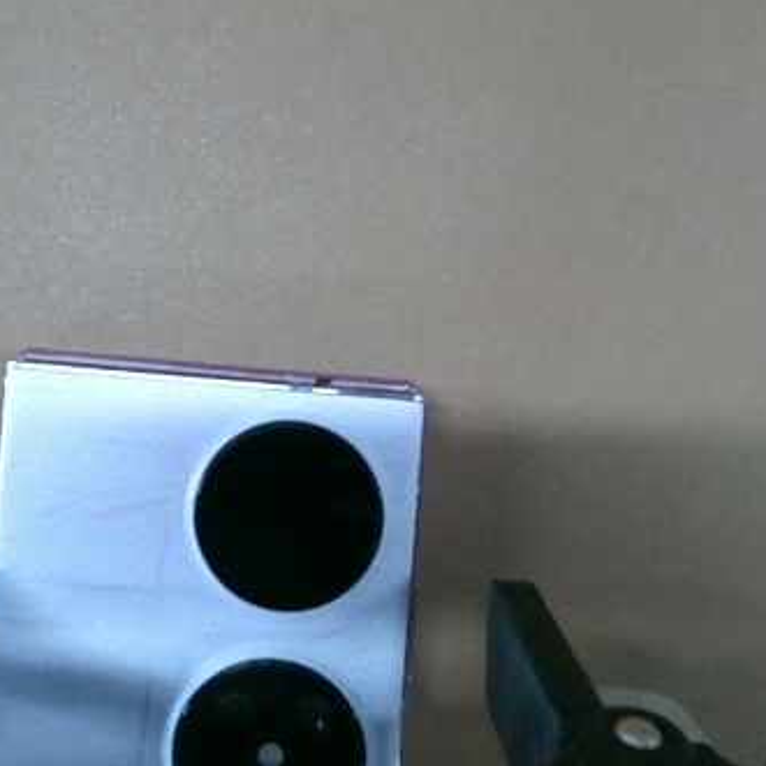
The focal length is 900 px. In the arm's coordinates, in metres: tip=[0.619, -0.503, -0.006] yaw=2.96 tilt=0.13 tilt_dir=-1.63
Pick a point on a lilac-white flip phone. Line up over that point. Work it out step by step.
Lilac-white flip phone: at (195, 595)
Where the gripper would land: (226, 599)
Gap right in the image: about -0.002 m
Gap up in the image: about 0.011 m
Image right, in the arm's axes = (cos(yaw), sin(yaw)) = (cos(2.96), sin(2.96)) = (-0.984, 0.181)
Image up, in the arm's axes = (-sin(yaw), cos(yaw)) = (-0.181, -0.984)
Move = gap right * image right + gap up * image up = -0.002 * (-0.984, 0.181) + 0.011 * (-0.181, -0.984) = (0.000, -0.011) m
Goal = tip + move = (0.619, -0.503) + (0.000, -0.011) = (0.619, -0.514) m
Distance to move = sqrt(0.000^2 + (-0.011)^2) = 0.011 m
Lined up to begin with (within 0.02 m)? 0.011 < 0.02, so yes
